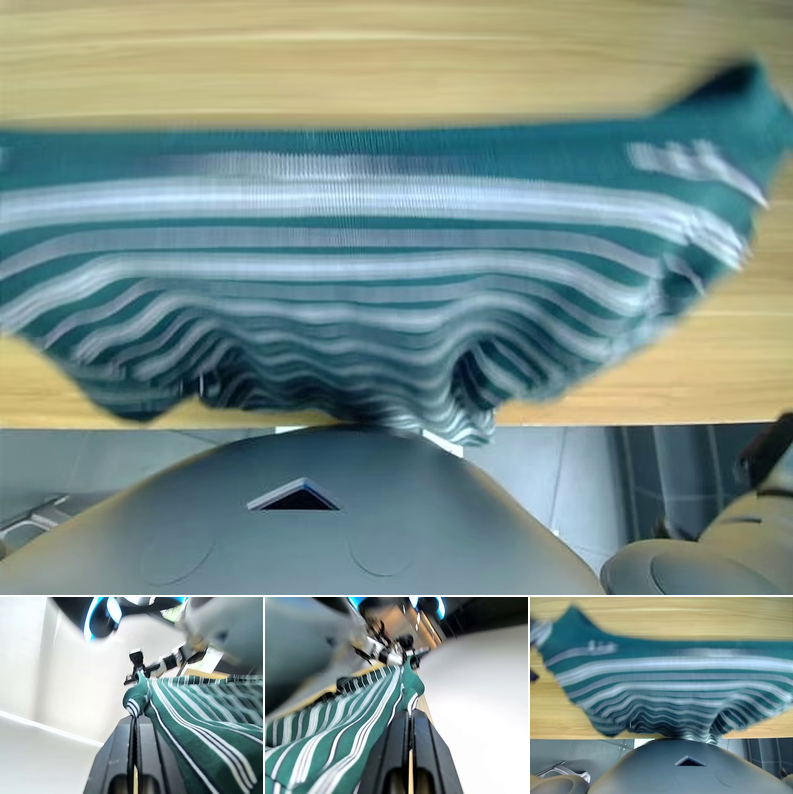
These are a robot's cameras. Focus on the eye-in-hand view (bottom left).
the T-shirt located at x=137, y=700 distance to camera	100 mm
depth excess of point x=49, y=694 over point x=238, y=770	942 mm
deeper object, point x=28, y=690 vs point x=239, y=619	point x=28, y=690
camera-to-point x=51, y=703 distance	1029 mm
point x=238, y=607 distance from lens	146 mm
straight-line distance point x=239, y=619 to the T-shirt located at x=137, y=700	172 mm
